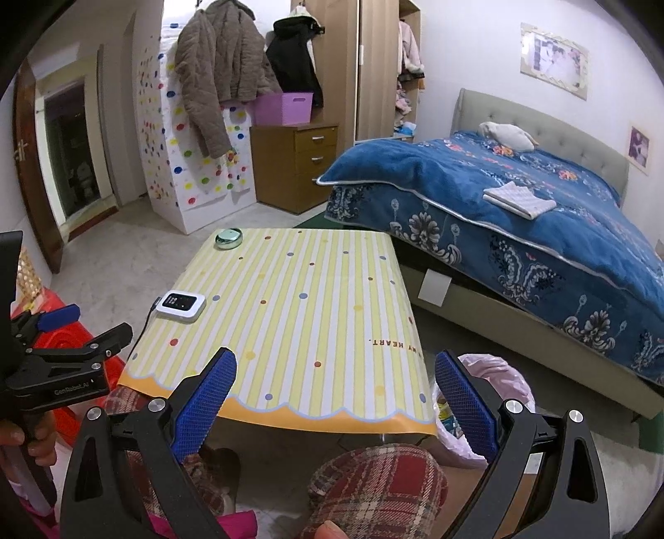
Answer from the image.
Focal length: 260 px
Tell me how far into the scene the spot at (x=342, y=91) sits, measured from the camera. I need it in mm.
1338 mm from the camera.

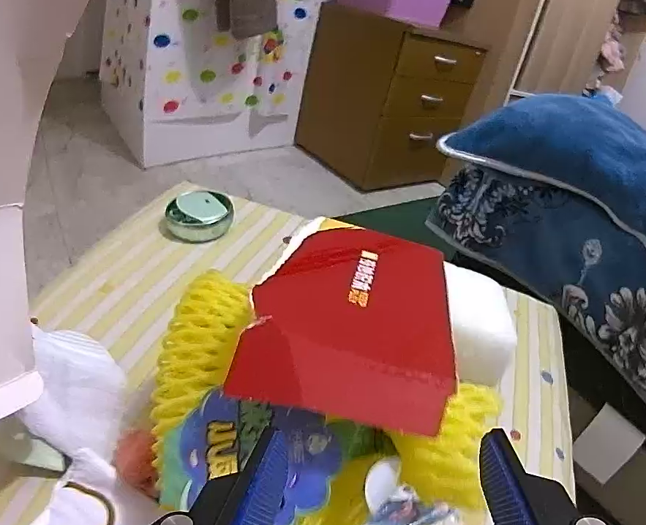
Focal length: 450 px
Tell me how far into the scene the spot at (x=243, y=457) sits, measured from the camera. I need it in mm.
139 mm from the camera.

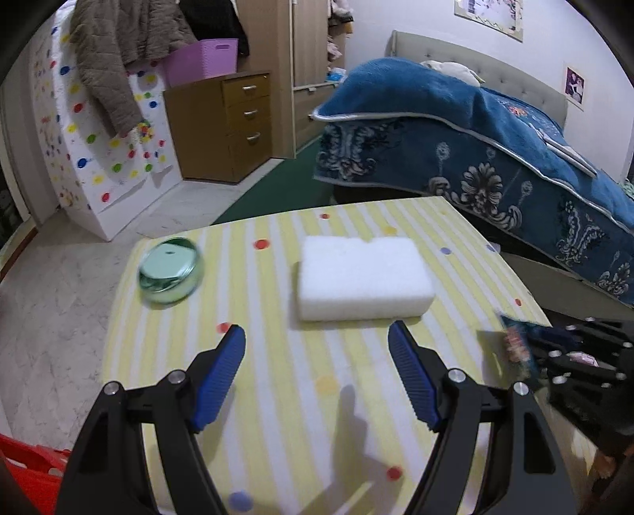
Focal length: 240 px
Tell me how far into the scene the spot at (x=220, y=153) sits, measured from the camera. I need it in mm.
1091 mm from the camera.

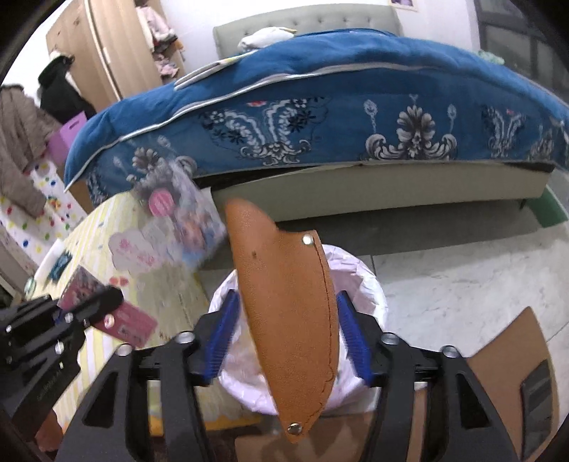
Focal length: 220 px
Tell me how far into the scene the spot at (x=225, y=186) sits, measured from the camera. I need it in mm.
515 mm from the camera.

